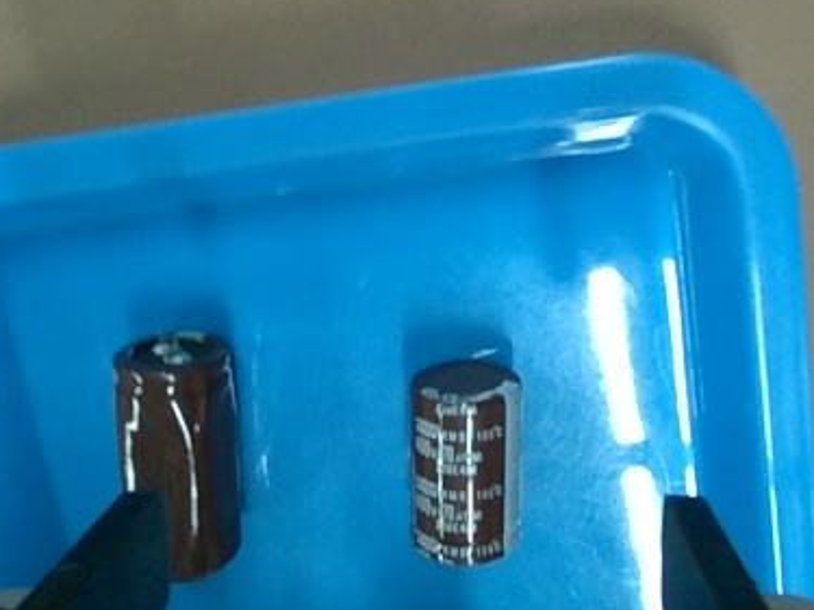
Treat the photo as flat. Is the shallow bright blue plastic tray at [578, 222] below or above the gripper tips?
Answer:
Above.
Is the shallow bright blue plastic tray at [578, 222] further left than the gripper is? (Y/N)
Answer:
N.
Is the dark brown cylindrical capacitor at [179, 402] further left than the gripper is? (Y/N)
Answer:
Y.
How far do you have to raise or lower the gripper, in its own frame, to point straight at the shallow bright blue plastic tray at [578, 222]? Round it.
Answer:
Up: 0.06 m.
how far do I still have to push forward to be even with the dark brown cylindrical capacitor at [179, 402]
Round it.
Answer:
~0.05 m.
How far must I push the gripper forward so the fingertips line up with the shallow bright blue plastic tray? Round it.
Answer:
~0.07 m.
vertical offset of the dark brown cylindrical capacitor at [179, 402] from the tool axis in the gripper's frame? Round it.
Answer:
Up: 0.01 m.
